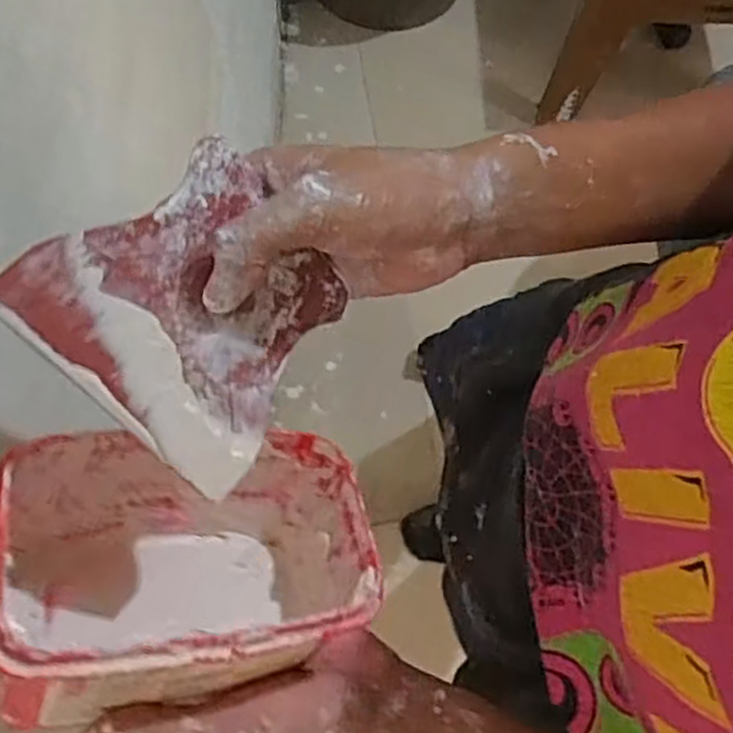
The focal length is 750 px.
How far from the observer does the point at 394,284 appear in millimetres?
336

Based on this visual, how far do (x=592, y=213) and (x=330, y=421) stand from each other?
3.802 ft

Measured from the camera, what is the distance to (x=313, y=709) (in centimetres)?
36.8

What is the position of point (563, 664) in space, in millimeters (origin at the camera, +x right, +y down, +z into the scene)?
(97, 142, 389)

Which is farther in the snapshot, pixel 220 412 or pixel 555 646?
pixel 555 646

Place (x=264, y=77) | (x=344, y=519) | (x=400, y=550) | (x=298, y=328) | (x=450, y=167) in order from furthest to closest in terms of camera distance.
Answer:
(x=264, y=77)
(x=400, y=550)
(x=344, y=519)
(x=298, y=328)
(x=450, y=167)

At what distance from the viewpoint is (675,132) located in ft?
1.154

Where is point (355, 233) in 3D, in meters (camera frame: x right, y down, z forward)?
(-0.004, -0.051, 0.284)

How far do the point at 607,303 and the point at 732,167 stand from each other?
9.4 centimetres

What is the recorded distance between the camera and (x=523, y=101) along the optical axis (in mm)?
1629

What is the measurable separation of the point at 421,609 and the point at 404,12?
3.947 feet

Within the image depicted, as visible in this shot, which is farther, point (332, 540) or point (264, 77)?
point (264, 77)

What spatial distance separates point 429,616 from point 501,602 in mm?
920

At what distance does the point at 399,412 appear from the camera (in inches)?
58.36

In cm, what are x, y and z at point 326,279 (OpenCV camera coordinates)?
(-1.8, -4.0, 33.7)

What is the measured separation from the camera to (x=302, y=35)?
1627 millimetres

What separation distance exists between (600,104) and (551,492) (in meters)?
1.680

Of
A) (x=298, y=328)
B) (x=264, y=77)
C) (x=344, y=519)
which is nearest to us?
(x=298, y=328)

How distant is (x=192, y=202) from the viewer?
0.296m

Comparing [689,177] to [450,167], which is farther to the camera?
[689,177]

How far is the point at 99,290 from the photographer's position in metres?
0.284

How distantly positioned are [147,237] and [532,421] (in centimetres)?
20.5

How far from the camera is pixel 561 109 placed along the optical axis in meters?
1.507
